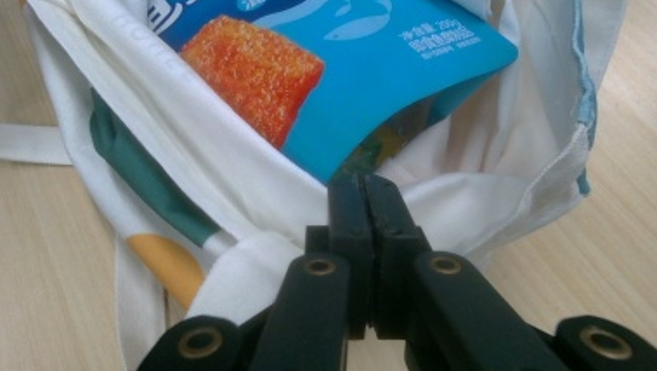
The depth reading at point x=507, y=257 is 8.6 in.
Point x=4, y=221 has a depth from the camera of 8.4 in.
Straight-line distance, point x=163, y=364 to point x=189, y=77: 4.6 in.
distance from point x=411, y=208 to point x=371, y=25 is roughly 3.4 in
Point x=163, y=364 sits 2.0 in from the camera.
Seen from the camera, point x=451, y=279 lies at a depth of 2.6 in.
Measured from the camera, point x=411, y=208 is 5.0 in away.
